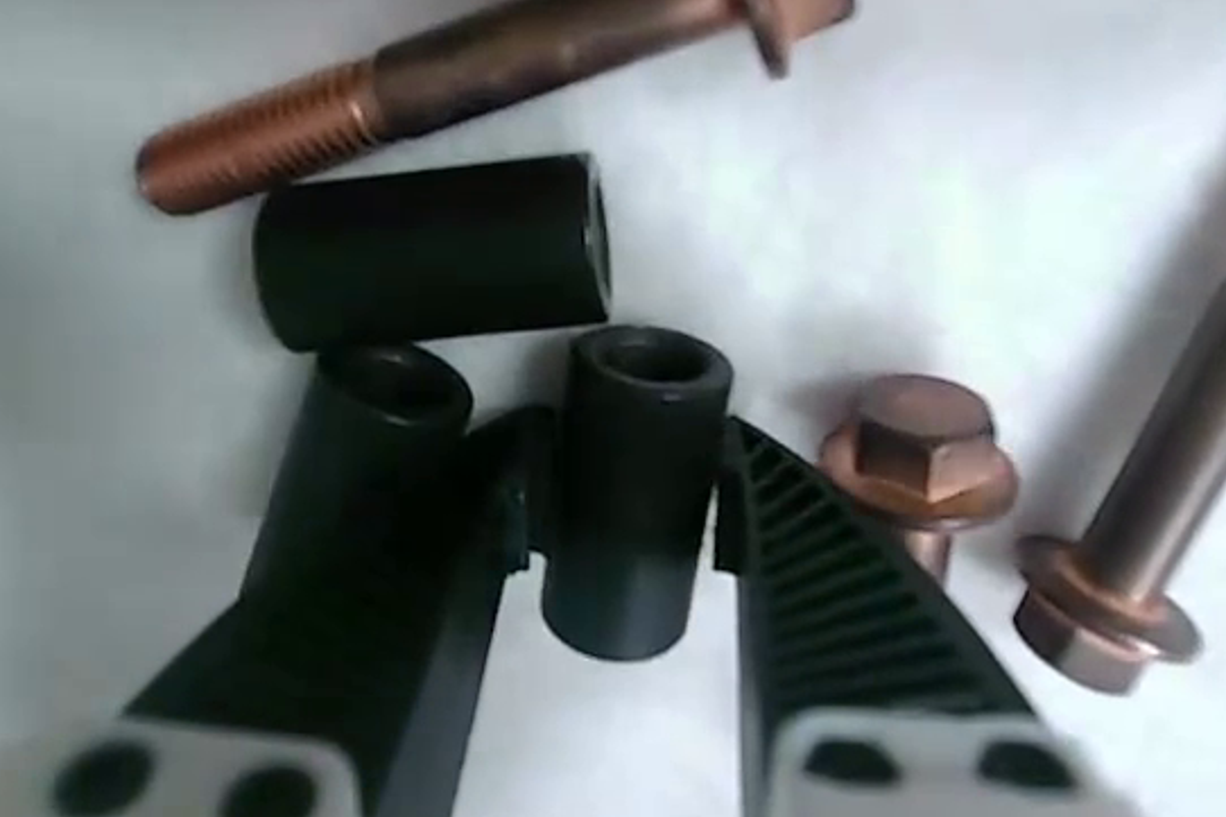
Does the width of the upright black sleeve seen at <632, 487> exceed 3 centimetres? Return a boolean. false
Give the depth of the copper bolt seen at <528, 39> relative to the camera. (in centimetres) 11.2
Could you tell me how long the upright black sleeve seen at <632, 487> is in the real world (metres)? 0.043
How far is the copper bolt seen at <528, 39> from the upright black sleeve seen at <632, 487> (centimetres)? 5.4
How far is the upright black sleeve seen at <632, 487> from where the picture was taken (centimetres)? 12.3
